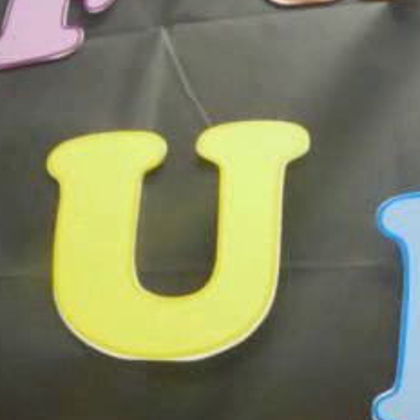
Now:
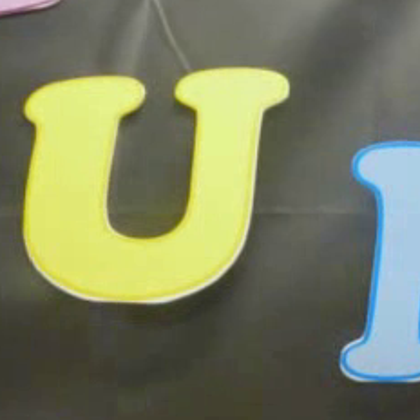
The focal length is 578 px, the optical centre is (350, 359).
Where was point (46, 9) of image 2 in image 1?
[60, 60]
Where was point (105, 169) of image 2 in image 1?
[131, 227]
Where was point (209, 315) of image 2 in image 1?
[240, 369]
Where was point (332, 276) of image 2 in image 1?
[361, 328]
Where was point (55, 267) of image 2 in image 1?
[87, 326]
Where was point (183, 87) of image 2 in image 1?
[204, 141]
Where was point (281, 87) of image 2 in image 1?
[301, 139]
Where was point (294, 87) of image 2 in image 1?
[314, 139]
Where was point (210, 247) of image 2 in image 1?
[240, 304]
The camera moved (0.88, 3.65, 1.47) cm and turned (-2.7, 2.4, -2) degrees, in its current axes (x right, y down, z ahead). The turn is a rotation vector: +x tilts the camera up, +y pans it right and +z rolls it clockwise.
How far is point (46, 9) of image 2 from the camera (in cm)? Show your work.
In image 1: (60, 60)
Lens distortion: too large to triangulate
Estimated depth ~ 64.3 cm
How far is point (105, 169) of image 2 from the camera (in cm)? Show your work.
In image 1: (131, 227)
Lens distortion: too large to triangulate
Estimated depth ~ 66.3 cm
